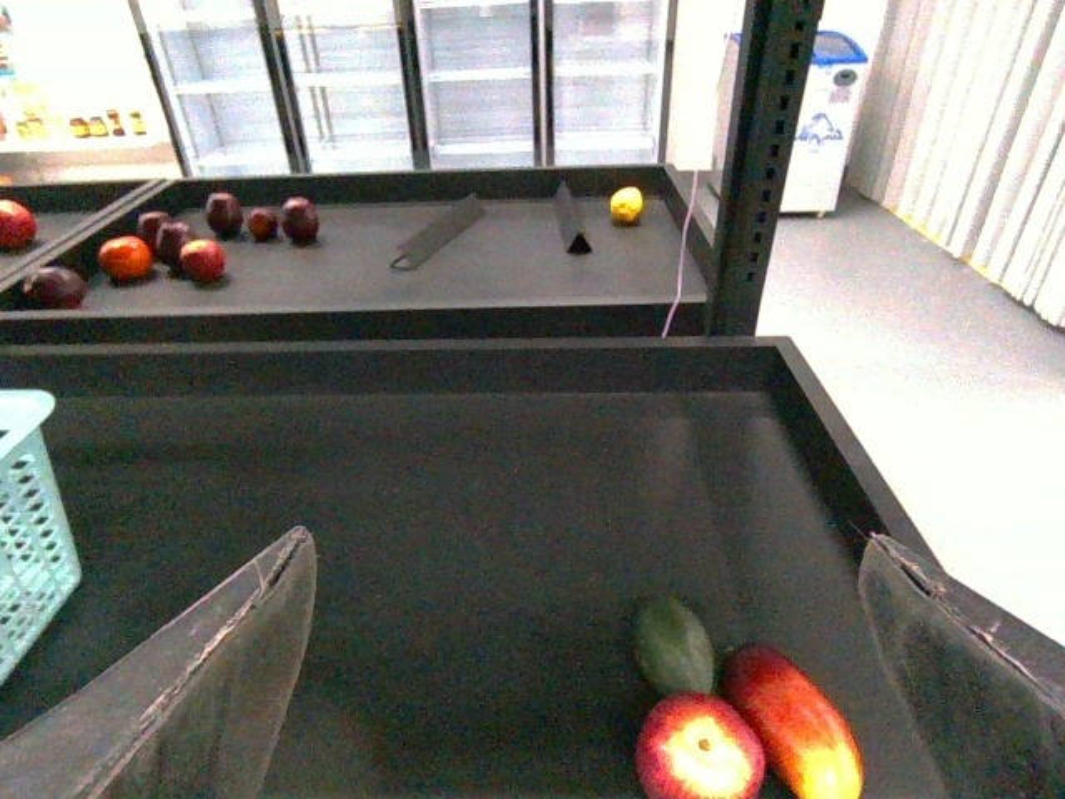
### Estimate the camera's range to the apple @ [696, 749]. [mm] A rough figure will do.
Estimated at 417 mm.

### At what distance from the camera does the green fruit @ [674, 653] appear (mm)? A rough figure will do.
About 497 mm.

### What's the z-distance of the yellow fruit @ [626, 203] from the camera (mm)? A rough figure will do.
Approximately 1399 mm.

### Could a parallel gripper set to 160 mm close around the red fruit @ [202, 257]?
yes

